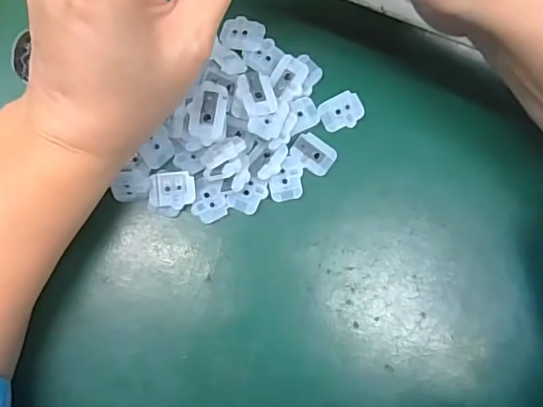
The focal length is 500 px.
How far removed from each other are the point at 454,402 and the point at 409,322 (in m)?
0.044

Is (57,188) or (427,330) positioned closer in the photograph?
(57,188)

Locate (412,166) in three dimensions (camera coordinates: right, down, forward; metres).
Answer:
(0.072, -0.019, 0.254)

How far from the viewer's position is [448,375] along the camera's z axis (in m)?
0.247

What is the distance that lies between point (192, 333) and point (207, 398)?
3.1 cm

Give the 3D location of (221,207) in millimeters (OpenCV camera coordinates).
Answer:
(-24, 2, 241)

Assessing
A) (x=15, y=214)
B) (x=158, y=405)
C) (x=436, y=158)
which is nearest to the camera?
(x=15, y=214)

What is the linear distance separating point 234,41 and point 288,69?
1.21 inches

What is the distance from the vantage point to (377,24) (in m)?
0.262

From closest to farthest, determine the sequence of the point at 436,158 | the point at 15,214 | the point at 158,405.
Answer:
the point at 15,214, the point at 158,405, the point at 436,158

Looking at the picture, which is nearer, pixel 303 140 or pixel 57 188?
pixel 57 188

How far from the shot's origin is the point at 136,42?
0.166 metres

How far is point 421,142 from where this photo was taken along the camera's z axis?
0.256 metres

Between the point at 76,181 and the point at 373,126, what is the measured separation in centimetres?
14.6

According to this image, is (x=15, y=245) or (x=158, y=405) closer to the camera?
(x=15, y=245)

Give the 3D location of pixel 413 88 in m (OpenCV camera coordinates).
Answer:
(0.073, -0.060, 0.258)

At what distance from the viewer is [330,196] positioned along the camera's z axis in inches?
9.84

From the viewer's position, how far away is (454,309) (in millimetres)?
251

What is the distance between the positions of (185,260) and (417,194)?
0.395 ft

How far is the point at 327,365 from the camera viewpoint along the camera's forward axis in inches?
9.59

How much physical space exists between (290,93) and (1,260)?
0.146m

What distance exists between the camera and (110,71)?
0.170m

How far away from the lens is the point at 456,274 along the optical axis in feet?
0.829
